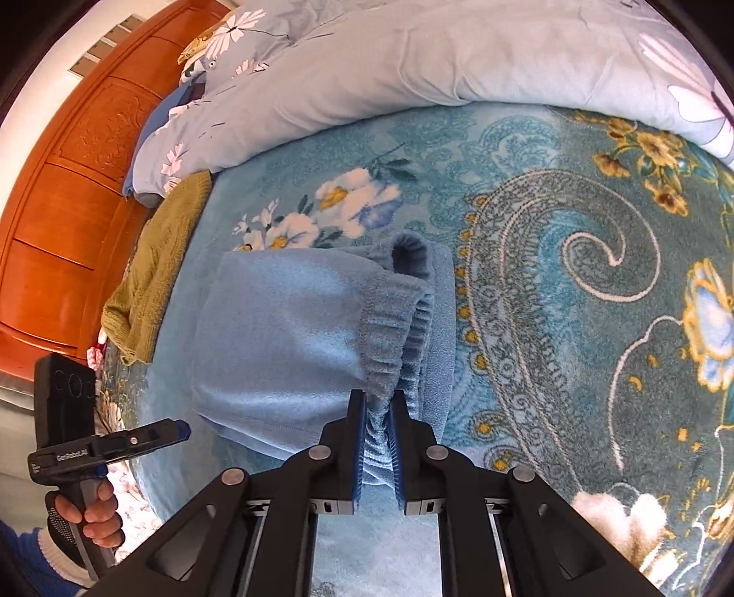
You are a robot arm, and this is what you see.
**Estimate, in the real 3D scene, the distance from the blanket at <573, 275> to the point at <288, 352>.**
About 18.1 centimetres

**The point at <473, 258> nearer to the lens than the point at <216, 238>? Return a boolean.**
True

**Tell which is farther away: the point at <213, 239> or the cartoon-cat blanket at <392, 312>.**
Can't see any cartoon-cat blanket

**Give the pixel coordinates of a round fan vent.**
Round fan vent not found

